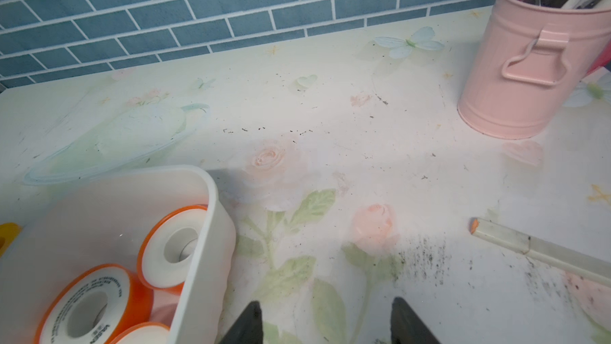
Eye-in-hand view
Teleop check — nudging the hand 10 inches forward, would it still be short of the pink cup? Answer yes or no.
=> no
How far should the hand move laterally to line up with the pink cup in inches?
=> I'd say 7 inches to the right.
